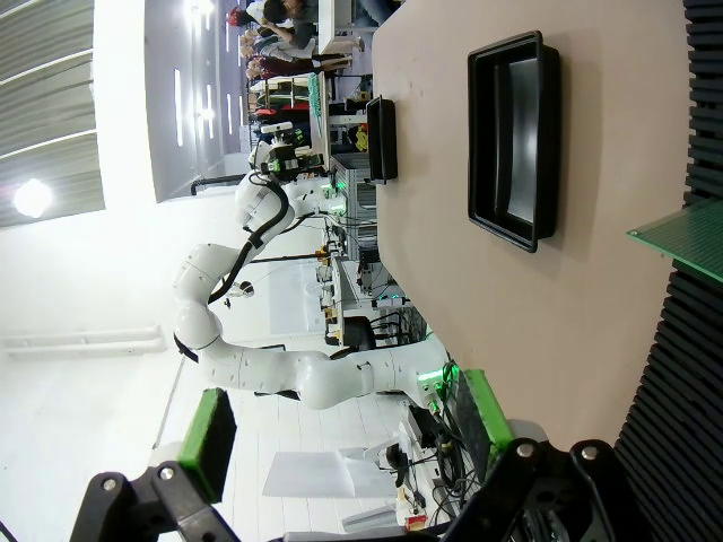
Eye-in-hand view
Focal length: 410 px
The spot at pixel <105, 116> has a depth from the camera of 3.60 metres.
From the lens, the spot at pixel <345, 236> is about 2.89 metres away.
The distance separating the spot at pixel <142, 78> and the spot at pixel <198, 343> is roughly 4.03 metres.
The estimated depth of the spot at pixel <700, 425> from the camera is 0.17 metres.
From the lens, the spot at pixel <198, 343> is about 0.93 metres away.
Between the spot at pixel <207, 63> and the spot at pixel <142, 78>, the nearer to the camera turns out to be the spot at pixel <142, 78>.
